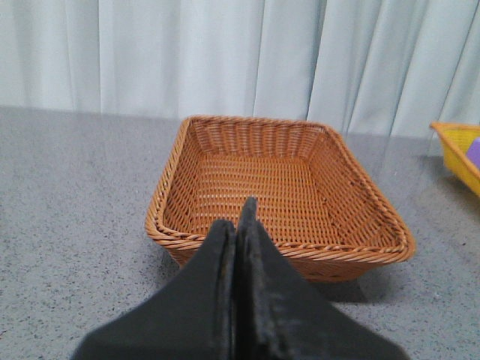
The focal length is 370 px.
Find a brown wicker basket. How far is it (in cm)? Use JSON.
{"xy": [327, 217], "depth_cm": 45.2}
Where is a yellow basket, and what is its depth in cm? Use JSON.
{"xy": [455, 133], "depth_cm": 64.3}
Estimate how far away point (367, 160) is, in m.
0.66
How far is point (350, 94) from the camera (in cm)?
76.4
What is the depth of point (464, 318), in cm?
34.1
